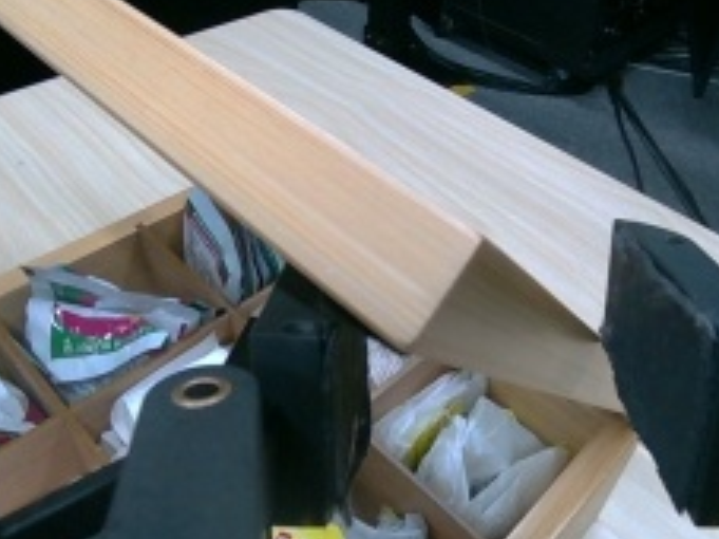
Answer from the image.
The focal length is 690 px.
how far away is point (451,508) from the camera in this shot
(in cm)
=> approximately 23 cm
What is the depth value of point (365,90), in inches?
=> approximately 22 in
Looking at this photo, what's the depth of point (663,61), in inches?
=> approximately 75 in
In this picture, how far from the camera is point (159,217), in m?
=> approximately 0.33 m
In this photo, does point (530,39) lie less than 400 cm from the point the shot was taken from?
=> yes
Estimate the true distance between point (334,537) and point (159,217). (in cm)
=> approximately 17 cm
